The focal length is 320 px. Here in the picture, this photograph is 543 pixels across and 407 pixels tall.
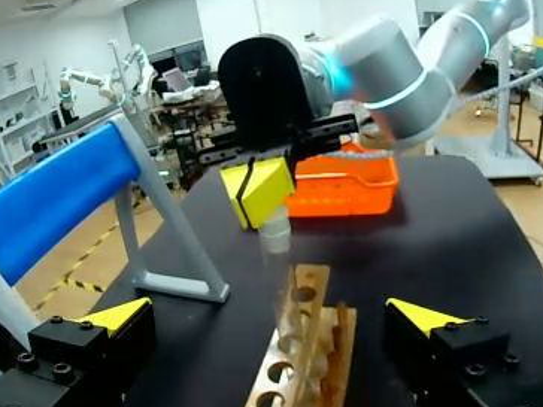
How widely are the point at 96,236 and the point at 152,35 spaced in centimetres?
483.4

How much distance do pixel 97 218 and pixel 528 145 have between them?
160.94 inches

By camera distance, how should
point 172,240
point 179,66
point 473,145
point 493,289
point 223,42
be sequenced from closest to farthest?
1. point 493,289
2. point 172,240
3. point 473,145
4. point 223,42
5. point 179,66

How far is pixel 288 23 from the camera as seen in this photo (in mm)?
4484

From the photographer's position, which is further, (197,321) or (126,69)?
(126,69)

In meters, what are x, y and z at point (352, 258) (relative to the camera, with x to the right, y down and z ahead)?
(0.121, 0.083, 0.459)

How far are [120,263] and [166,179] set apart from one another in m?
0.985

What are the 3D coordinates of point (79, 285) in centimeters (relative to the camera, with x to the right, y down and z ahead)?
(-118.9, 52.8, 167.3)

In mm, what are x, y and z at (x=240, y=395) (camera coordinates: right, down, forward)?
(-32, 208, 295)

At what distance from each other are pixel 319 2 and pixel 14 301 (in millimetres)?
5330

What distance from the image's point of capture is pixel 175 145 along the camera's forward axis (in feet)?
8.732

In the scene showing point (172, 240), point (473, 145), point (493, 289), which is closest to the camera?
point (493, 289)

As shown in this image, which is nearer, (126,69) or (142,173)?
(142,173)

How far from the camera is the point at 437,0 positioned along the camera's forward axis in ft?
12.595

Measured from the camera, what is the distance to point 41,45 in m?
3.497

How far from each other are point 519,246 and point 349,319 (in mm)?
311

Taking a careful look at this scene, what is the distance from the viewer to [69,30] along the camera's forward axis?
13.060 ft

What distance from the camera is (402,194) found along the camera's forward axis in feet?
1.924

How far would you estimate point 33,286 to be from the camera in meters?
1.701

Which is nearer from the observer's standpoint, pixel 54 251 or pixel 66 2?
pixel 54 251

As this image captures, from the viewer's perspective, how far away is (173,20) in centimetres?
507.6

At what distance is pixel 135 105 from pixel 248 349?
2.850 metres

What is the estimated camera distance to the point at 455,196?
0.544 m
